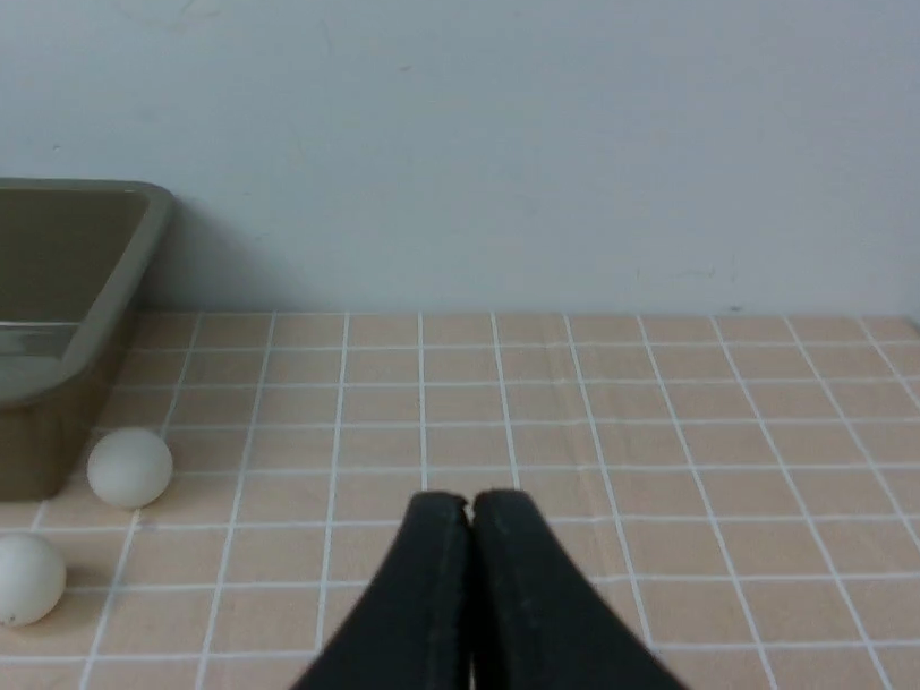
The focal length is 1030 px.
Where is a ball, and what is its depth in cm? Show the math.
Position in the image: (19, 569)
Edge pixels: (16, 534), (16, 625)
Size in the image = 625 - 534 = 91 px
Actual size ≈ 3.8 cm
Depth = focal length × actual size / size in the image = 1030 × 3.8 / 91 = 43.0 cm
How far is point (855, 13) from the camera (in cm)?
57.6
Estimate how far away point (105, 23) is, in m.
0.586
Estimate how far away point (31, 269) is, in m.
0.644
